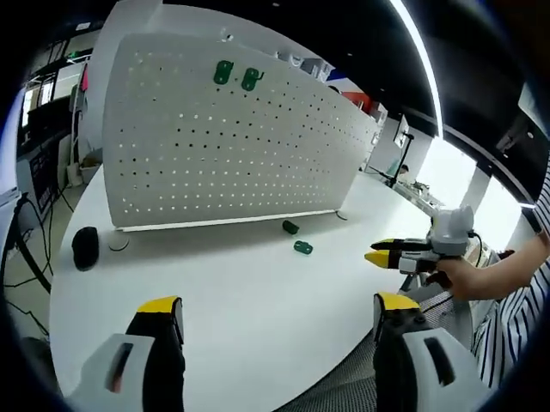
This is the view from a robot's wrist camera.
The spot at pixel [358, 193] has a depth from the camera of 1.019 m.
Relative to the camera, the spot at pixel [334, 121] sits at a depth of 0.409 m.
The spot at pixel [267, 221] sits 0.483 m from the camera.
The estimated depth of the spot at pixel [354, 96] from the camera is 3.555 m.
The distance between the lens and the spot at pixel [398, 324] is 0.062 m.
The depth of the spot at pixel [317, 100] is 0.347 m.
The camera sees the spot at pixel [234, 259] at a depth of 0.335 m.
